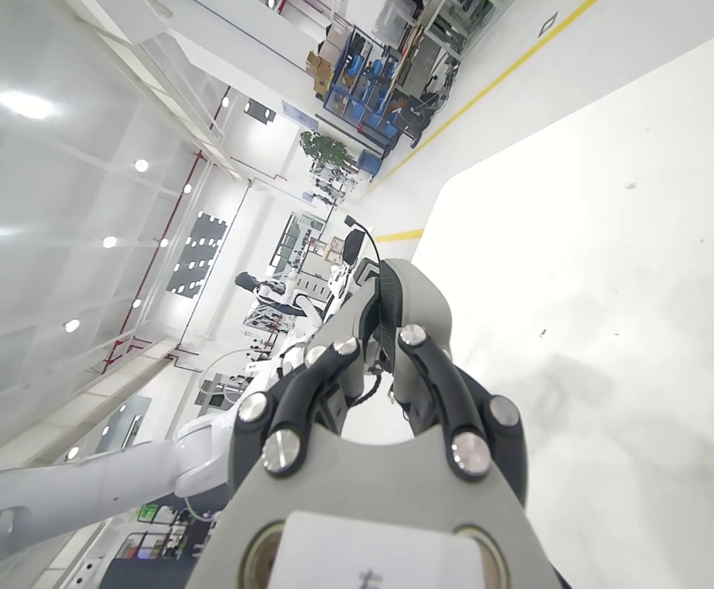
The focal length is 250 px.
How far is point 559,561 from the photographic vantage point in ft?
0.761

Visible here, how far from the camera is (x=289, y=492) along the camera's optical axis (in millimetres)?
53

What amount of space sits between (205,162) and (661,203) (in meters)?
7.842

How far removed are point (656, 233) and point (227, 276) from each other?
7080 millimetres

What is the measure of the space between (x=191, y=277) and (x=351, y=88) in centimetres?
545.2

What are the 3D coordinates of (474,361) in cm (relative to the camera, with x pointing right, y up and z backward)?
(16.0, -14.2, -41.1)

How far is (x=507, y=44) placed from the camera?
90.99 inches

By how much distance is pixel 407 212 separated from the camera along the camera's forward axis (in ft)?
9.815

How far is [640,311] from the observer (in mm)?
253

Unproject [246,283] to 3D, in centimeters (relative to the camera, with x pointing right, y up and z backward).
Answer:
(-146.6, -8.4, -275.3)

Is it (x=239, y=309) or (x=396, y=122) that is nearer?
(x=396, y=122)

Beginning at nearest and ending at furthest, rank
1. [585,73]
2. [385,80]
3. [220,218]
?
[585,73] < [385,80] < [220,218]

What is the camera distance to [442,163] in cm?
260.8

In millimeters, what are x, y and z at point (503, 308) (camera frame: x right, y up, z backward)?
(203, -53, -403)

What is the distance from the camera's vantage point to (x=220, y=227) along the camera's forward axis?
6.112 metres

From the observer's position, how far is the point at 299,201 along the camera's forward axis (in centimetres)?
632.0

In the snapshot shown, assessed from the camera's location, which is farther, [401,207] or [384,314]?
[401,207]

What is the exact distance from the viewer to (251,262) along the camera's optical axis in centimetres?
622.5

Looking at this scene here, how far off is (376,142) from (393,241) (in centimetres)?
256.0

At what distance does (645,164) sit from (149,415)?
7.776 meters

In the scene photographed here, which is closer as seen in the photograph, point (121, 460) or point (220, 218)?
point (121, 460)

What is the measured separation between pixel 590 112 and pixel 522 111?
1.730 meters

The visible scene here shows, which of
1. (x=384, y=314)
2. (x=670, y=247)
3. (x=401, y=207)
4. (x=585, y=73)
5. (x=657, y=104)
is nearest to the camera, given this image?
(x=384, y=314)
